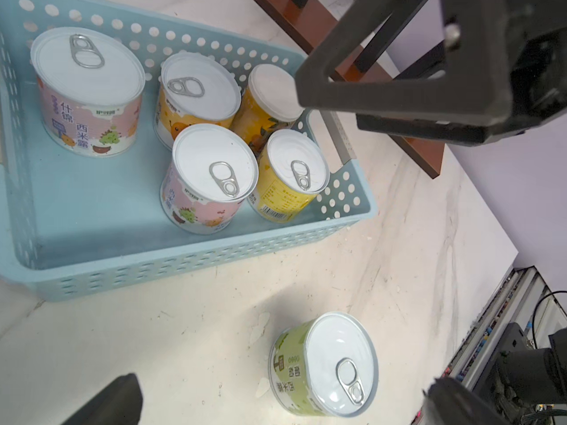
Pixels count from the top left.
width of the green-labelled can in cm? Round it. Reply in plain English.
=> Around 10 cm, I'd say.
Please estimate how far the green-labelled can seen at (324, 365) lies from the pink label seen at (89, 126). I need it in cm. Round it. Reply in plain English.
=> Just about 26 cm.
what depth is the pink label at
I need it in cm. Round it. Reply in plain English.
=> Around 24 cm.
